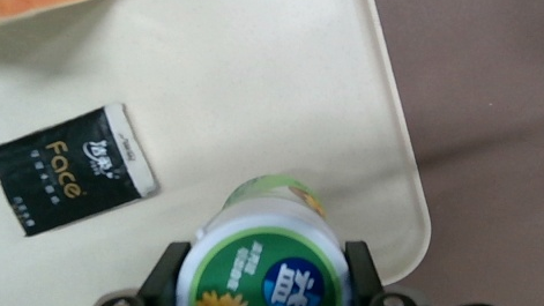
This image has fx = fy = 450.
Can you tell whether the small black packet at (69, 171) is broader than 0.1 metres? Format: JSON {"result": false}
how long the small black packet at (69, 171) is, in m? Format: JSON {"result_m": 0.075}
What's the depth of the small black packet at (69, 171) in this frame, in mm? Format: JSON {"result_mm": 238}
